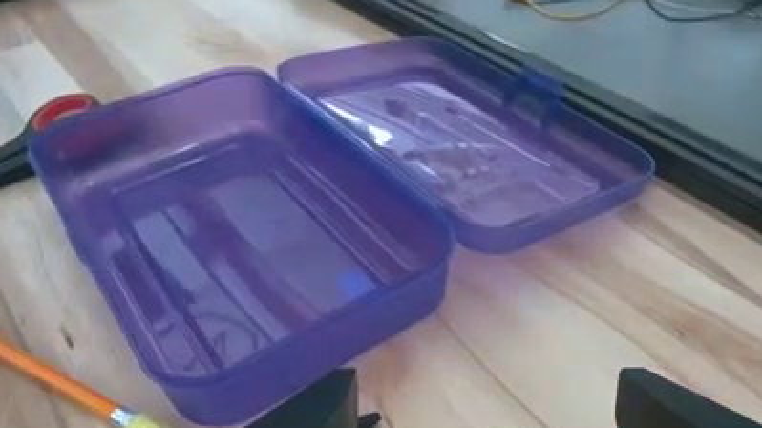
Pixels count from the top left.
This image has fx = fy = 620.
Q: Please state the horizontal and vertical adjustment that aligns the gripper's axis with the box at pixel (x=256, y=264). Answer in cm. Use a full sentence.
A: To line the gripper up with the box at pixel (x=256, y=264) in its own frame, it should move 9.9 cm left and 4.4 cm down.
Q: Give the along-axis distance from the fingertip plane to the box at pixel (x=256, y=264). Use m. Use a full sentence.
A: The approach depth from the fingertips to the box at pixel (x=256, y=264) is about 0.199 m.
